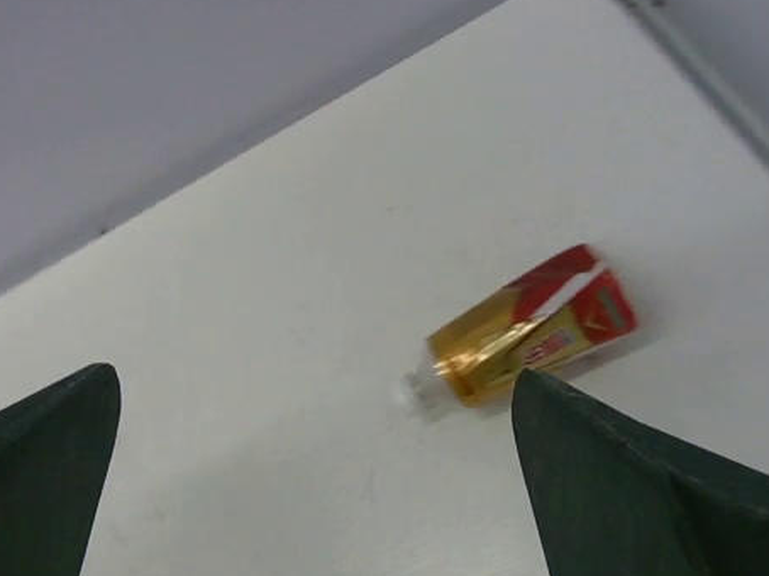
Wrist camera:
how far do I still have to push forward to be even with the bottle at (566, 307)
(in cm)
20.1 centimetres
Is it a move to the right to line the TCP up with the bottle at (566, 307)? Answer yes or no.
Yes
